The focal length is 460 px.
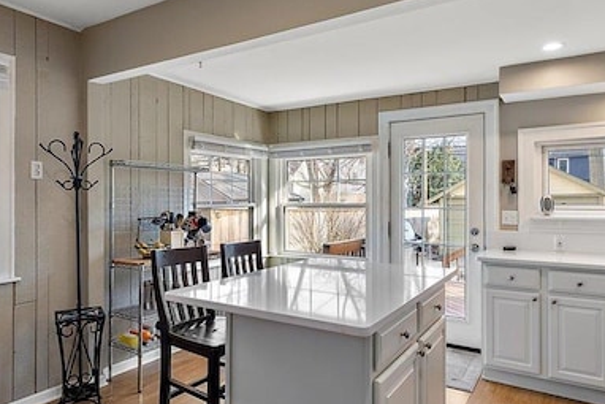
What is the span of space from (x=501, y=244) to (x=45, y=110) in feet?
11.9

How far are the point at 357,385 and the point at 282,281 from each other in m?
0.75

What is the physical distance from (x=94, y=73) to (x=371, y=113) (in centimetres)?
266

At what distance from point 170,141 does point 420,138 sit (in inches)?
90.6

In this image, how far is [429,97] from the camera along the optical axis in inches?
170

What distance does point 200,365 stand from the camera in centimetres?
360

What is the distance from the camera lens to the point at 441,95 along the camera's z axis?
427 cm

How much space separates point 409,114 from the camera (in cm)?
444

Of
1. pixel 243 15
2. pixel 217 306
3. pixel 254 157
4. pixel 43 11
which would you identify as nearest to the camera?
pixel 217 306

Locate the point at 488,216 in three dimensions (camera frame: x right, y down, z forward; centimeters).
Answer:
(156, 12, 404)

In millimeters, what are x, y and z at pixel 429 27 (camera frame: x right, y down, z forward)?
(759, -1054, 2851)

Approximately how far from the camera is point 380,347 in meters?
1.66

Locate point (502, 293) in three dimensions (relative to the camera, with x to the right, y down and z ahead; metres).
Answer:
(1.40, 0.65, 3.37)

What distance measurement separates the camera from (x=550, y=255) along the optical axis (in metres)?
3.53

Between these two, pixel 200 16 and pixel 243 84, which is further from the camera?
pixel 243 84

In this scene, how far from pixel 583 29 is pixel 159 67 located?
258 centimetres

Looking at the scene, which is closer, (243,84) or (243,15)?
(243,15)

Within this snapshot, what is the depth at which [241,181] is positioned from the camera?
4.82 metres

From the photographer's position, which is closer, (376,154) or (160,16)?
(160,16)

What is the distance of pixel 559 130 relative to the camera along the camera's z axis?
3742 mm

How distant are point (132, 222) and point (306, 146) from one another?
216cm

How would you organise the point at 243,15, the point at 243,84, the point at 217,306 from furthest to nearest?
the point at 243,84 → the point at 243,15 → the point at 217,306

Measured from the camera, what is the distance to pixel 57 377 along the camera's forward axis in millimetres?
2892
